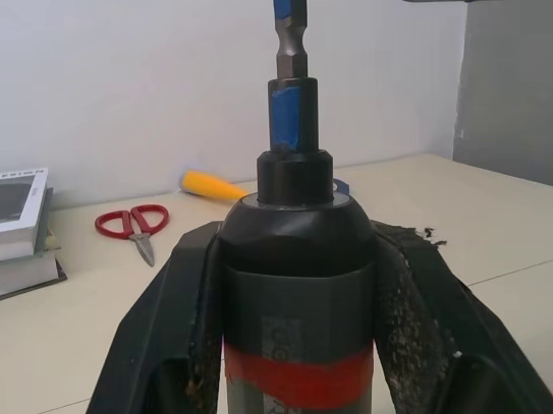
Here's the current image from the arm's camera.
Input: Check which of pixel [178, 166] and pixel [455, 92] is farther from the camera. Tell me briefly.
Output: Looks like pixel [455, 92].
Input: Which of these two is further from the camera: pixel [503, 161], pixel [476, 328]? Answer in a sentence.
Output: Pixel [503, 161] is further.
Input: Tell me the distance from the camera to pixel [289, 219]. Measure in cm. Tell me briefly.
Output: About 8.0 cm.
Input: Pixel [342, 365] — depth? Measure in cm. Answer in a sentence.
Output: It's about 8.3 cm away.
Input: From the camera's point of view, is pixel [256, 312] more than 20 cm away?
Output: nope
